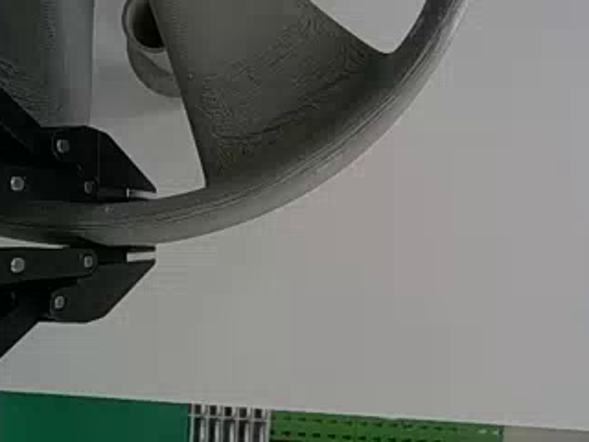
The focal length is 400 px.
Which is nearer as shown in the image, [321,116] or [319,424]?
[321,116]

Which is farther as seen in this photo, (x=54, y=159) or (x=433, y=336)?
(x=433, y=336)

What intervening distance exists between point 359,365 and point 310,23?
29.7cm

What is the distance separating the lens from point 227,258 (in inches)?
14.04

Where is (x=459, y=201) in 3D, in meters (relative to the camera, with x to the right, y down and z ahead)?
(0.148, -0.017, 0.348)

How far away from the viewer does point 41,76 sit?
14.6 centimetres

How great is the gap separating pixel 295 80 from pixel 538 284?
318 mm

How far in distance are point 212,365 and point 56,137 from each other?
28.9 centimetres

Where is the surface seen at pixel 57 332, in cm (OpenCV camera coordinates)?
(-21.1, 10.0, 36.4)

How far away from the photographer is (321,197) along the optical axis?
1.154 ft

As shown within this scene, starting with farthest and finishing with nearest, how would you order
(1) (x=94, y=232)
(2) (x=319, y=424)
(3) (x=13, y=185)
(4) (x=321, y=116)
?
(2) (x=319, y=424) > (4) (x=321, y=116) > (1) (x=94, y=232) > (3) (x=13, y=185)

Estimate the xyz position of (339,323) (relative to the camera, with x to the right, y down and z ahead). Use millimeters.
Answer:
(41, 92, 357)

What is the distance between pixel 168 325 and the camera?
361mm

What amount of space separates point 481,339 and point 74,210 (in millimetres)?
352

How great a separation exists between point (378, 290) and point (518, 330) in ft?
0.446

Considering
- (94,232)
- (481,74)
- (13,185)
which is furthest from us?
(481,74)

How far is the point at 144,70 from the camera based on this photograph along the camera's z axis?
24.9 centimetres

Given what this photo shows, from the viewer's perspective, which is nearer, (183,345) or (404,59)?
(404,59)

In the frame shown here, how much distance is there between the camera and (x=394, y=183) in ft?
1.145

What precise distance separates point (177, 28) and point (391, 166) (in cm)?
24.0

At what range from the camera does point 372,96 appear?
0.133 metres

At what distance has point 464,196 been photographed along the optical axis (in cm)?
34.8

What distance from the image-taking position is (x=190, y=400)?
365mm
